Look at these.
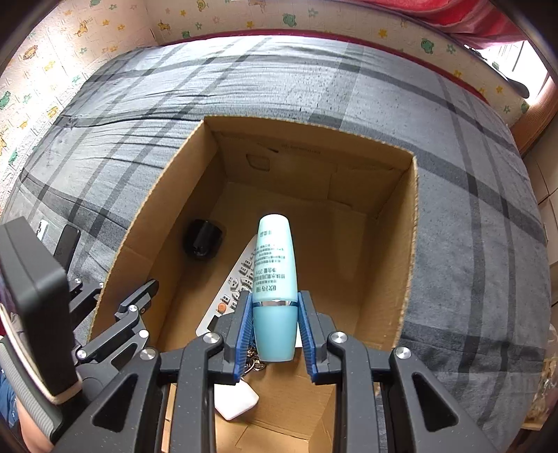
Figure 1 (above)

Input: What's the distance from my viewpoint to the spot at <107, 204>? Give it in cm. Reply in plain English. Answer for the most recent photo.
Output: From the lens, the spot at <107, 204> is about 29.8 centimetres away.
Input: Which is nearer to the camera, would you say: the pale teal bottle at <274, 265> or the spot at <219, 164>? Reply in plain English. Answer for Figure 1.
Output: Depth-wise, of the pale teal bottle at <274, 265> and the spot at <219, 164>, the nearer is the pale teal bottle at <274, 265>.
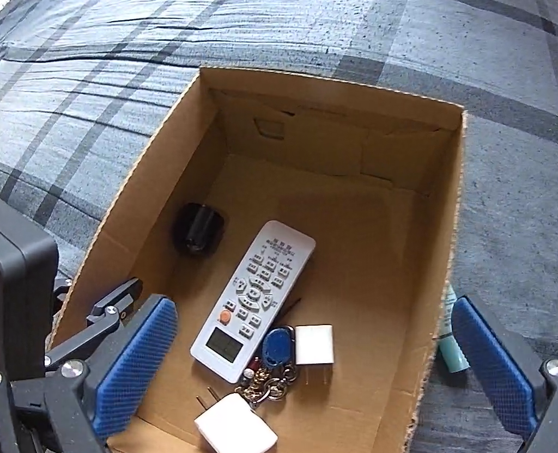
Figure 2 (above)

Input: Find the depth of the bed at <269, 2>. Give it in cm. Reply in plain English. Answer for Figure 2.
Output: The estimated depth of the bed at <269, 2> from the camera is 48.6 centimetres.
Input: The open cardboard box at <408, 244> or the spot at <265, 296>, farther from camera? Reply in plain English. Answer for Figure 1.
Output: Of the pair the open cardboard box at <408, 244> and the spot at <265, 296>, the one farther out is the open cardboard box at <408, 244>.
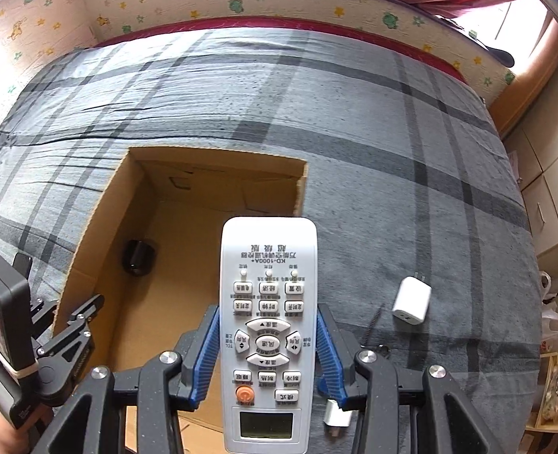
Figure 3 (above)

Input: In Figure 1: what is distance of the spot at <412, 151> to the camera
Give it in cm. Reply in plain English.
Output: From the look of it, the spot at <412, 151> is 29.6 centimetres from the camera.
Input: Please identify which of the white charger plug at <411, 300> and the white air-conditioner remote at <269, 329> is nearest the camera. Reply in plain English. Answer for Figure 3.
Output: Of the white charger plug at <411, 300> and the white air-conditioner remote at <269, 329>, the shallower in depth is the white air-conditioner remote.
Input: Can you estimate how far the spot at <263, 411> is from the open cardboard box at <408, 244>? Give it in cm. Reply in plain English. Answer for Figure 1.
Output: In the real scene, the open cardboard box at <408, 244> and the spot at <263, 411> are separated by 21.7 centimetres, point to point.
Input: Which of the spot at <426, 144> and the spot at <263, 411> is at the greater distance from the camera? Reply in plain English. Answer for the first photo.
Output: Of the pair the spot at <426, 144> and the spot at <263, 411>, the one farther out is the spot at <426, 144>.
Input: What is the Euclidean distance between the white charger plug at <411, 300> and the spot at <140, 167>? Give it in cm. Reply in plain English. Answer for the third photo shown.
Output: The straight-line distance between the white charger plug at <411, 300> and the spot at <140, 167> is 38.0 centimetres.
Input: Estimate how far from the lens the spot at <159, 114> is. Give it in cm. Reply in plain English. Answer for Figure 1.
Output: The estimated depth of the spot at <159, 114> from the camera is 39.1 centimetres.
